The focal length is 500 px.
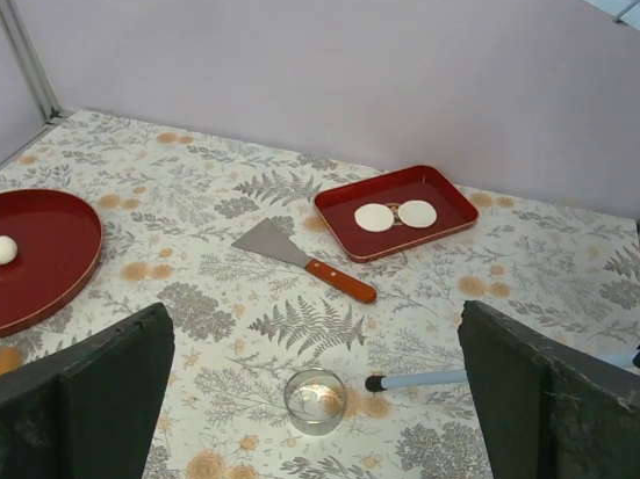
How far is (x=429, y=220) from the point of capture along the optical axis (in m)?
0.819

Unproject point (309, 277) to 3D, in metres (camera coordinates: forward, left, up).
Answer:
(0.740, 0.015, -0.057)

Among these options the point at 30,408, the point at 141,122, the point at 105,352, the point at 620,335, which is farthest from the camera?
the point at 141,122

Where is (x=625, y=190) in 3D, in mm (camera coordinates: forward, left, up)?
(814, -498, 79)

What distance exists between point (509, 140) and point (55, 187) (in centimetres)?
78.4

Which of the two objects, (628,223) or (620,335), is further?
(628,223)

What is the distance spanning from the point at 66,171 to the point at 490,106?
29.50 inches

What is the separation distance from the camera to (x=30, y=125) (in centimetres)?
107.3

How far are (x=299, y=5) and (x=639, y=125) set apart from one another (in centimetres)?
54.1

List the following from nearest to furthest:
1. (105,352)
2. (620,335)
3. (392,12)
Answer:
(105,352) → (620,335) → (392,12)

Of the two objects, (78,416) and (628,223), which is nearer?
(78,416)

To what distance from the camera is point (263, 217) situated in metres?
0.833

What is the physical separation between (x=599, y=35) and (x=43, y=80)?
102.8cm

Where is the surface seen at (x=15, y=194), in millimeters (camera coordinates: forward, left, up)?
(835, 509, 76)

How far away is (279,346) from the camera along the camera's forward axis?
2.144 ft

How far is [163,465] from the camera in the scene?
0.543 m

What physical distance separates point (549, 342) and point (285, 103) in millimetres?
853

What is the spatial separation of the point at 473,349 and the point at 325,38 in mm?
752

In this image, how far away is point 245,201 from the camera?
86.2 centimetres

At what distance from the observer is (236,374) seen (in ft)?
2.050

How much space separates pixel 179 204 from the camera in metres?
0.854

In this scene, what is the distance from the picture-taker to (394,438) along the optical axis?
56.6 centimetres

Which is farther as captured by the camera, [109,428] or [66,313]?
[66,313]
